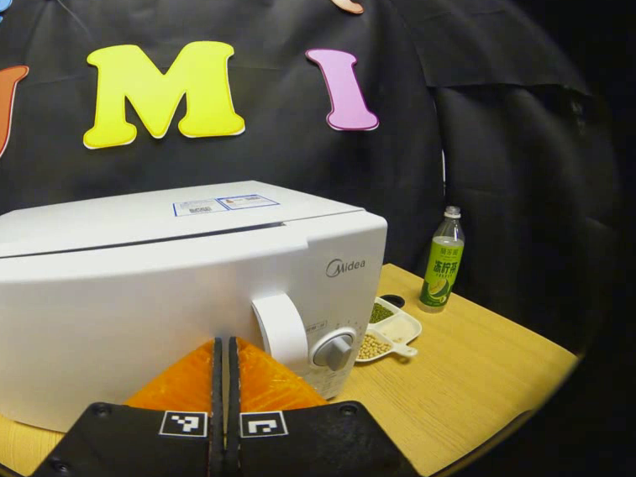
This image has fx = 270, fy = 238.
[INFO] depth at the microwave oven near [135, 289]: 0.10 metres
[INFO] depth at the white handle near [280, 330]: 0.12 metres
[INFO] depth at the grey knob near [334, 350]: 0.18 metres
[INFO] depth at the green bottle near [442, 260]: 0.40 metres
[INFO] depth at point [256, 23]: 0.45 metres
